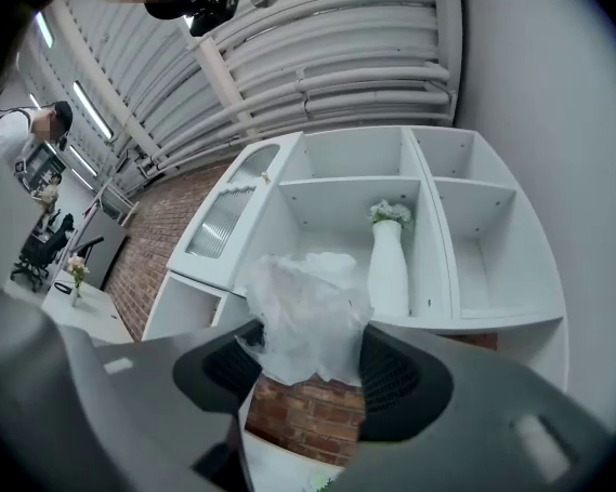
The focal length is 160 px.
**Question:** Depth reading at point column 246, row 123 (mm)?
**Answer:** 1130 mm.

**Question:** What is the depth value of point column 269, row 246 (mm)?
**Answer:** 442 mm.

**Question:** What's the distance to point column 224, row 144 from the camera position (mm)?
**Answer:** 1348 mm.

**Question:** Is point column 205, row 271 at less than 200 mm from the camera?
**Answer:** No.

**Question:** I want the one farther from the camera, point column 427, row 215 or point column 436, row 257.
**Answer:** Point column 427, row 215.

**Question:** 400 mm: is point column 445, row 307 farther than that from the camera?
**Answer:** No.

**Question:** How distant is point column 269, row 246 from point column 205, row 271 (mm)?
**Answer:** 176 mm.

